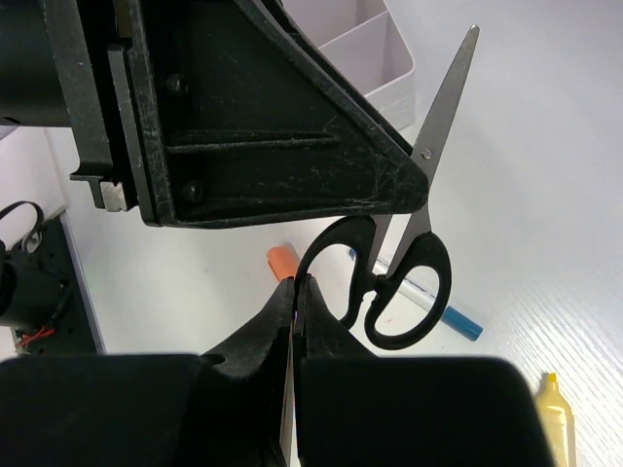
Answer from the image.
Q1. Is the black-handled scissors at <418, 255> farther from the camera than the box at <360, 50>? (yes/no)
A1. no

Q2. Give me the range from the camera to the point at <230, 41>. (Unit: inches) Reply in plain English.
A2. It's roughly 4.0in from the lens.

Q3. camera to the point at <7, 121> distance pls
(Unit: inches) Reply in plain English.
A3. Around 5.0in.

Q4. At what distance from the camera does the point at <412, 32> appear? (Unit: inches) Reply in plain English.
A4. Looks like 15.4in.

Q5. So how far is the box at <360, 50> from the black-handled scissors at <418, 255>? (Unit: inches) Reply in plain English.
A5. Somewhere around 9.4in.

Q6. In terms of distance from the camera, does the point at <358, 353> exceed the point at <586, 70>? (yes/no)
A6. no

Q7. The point at <402, 203> or the point at <240, 240>: which one is farther away from the camera? Reply in plain English.
A7. The point at <240, 240> is farther.

